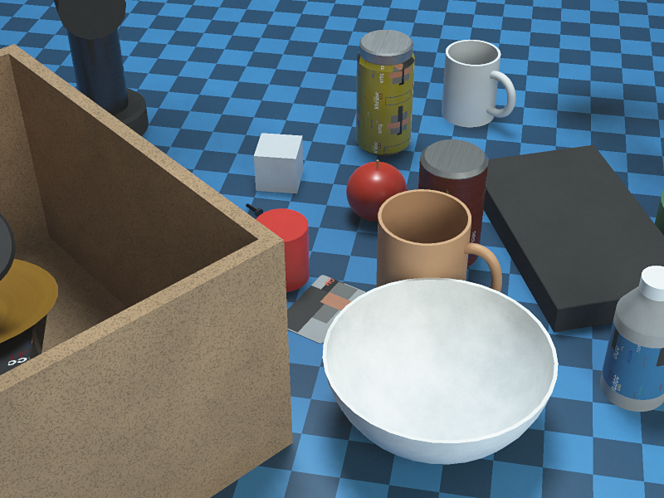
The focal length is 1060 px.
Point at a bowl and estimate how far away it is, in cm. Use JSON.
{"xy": [439, 368], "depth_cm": 95.5}
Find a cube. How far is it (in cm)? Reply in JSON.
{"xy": [279, 163], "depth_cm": 115.7}
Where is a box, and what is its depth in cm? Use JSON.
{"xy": [571, 232], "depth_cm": 107.2}
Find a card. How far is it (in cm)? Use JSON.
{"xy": [319, 307], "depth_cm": 103.1}
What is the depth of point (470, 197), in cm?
101.3
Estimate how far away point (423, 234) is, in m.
1.022
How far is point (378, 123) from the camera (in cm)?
120.4
